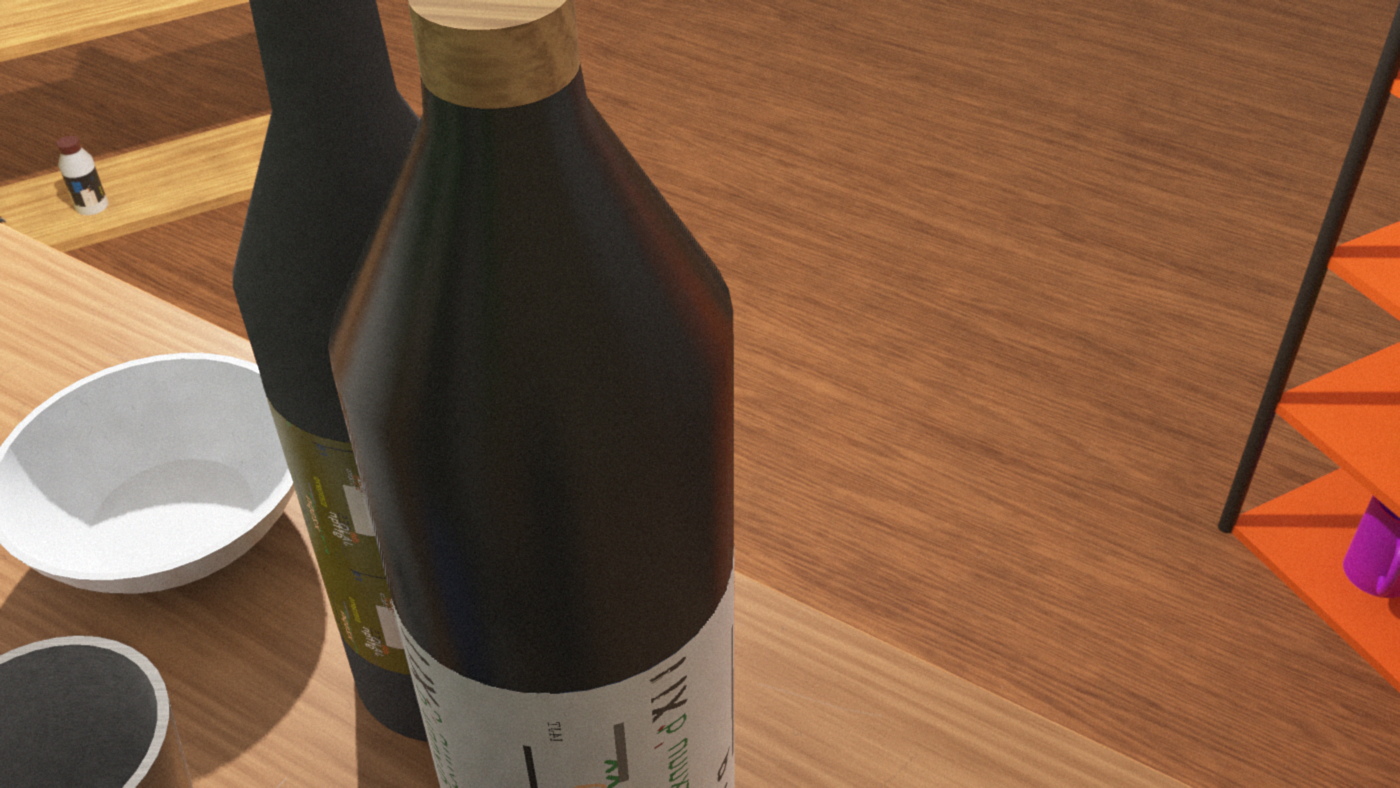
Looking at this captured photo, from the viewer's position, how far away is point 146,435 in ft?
1.981

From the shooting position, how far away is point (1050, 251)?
2045 mm

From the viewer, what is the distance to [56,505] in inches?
22.62

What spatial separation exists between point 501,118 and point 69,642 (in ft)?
0.792

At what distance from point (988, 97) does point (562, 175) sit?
217.2 cm

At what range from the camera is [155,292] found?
2012 millimetres

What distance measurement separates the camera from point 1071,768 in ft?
1.627

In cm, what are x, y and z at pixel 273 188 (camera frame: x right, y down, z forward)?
(-11.0, -5.3, 37.1)

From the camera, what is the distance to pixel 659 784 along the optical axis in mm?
376

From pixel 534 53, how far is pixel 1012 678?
1361 mm

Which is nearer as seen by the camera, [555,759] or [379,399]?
[379,399]

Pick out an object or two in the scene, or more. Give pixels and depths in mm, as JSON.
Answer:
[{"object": "bottle", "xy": [544, 426], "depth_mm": 282}]

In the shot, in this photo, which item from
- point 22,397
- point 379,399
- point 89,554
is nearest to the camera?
point 379,399

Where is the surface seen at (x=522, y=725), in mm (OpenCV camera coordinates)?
(-43, 80, 346)

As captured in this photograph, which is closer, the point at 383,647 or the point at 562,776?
the point at 562,776

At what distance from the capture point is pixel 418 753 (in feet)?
1.655

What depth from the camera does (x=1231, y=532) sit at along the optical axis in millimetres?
1659

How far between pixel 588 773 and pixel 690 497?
90 millimetres
